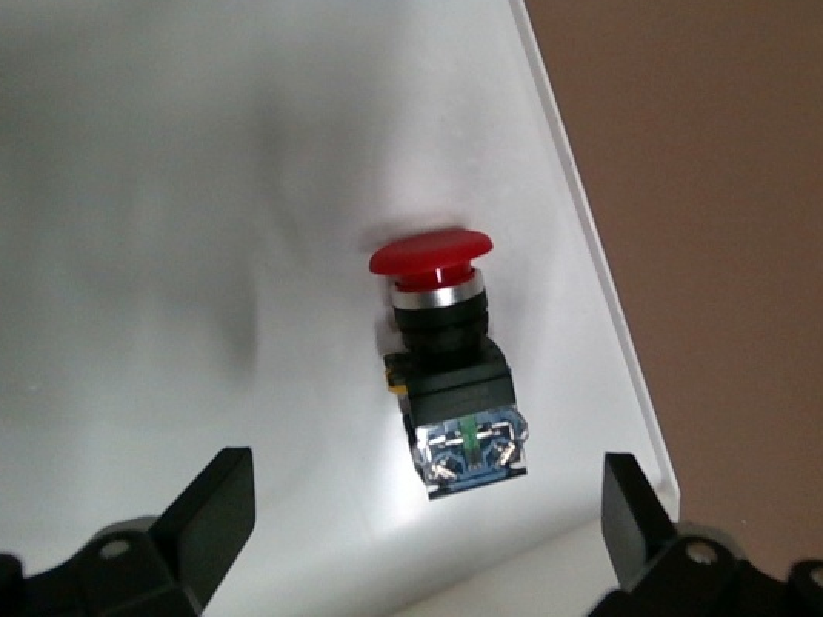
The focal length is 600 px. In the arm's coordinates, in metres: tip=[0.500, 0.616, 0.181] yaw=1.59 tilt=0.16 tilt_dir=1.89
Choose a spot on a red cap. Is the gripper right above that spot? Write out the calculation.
Red cap: pixel (429, 262)
Where the gripper would land: (427, 440)
Gap right in the image ≈ 0.002 m
Gap up in the image ≈ 0.055 m
Image right, in the arm's axes = (cos(yaw), sin(yaw)) = (cos(1.59), sin(1.59)) = (-0.019, 1.000)
Image up, in the arm's axes = (-sin(yaw), cos(yaw)) = (-1.000, -0.019)
Move = gap right * image right + gap up * image up = 0.002 * (-0.019, 1.000) + 0.055 * (-1.000, -0.019) = (-0.055, 0.001) m
New position = tip + move = (0.500, 0.616) + (-0.055, 0.001) = (0.445, 0.617) m
Length of the move = sqrt((-0.055)^2 + 0.001^2) = 0.055 m
Lined up (within 0.02 m)? 0.055 >= 0.02, so no
